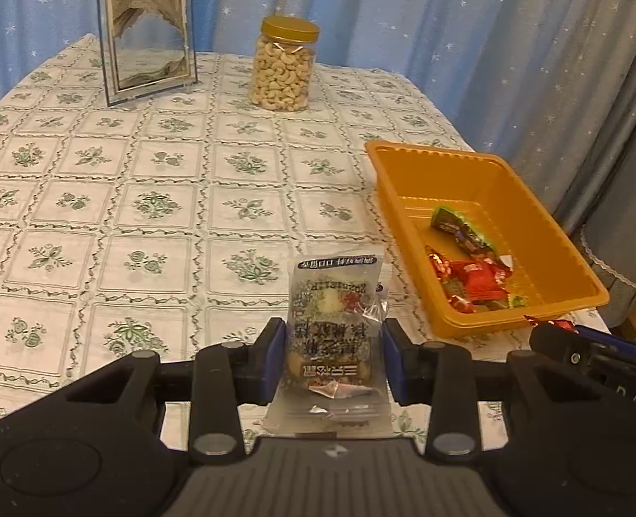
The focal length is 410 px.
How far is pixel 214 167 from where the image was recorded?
0.48 metres

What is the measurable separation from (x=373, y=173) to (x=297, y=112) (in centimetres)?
18.5

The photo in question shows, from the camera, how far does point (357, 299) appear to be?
6.00 inches

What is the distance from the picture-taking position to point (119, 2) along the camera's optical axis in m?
0.46

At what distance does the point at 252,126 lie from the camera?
0.57 meters

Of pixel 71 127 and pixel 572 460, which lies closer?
pixel 572 460

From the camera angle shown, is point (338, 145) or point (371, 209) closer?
point (371, 209)

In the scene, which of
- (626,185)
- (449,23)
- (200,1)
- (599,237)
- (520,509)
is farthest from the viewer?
(599,237)

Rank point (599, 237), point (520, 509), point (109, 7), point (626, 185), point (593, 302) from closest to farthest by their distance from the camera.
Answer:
point (520, 509) → point (593, 302) → point (109, 7) → point (626, 185) → point (599, 237)

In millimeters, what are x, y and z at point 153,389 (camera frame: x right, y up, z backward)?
(-38, -31, -86)

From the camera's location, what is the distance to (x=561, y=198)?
1.30m

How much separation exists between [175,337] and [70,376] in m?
0.10

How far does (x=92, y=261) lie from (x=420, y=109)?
648 millimetres

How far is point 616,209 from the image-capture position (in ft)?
3.65

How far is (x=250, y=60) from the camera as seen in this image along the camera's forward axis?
2.574ft

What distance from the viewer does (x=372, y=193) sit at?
1.672 feet

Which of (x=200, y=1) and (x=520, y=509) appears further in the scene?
(x=200, y=1)

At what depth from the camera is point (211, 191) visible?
45.1 centimetres

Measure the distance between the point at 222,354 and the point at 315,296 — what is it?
59mm

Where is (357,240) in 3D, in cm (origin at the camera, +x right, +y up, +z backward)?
(4.2, 1.9, -44.1)

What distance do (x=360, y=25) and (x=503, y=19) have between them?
40.3cm

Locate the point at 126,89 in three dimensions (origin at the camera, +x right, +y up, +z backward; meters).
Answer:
(-0.293, 0.247, -0.530)

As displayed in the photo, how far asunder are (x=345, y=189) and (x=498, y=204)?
21.0cm
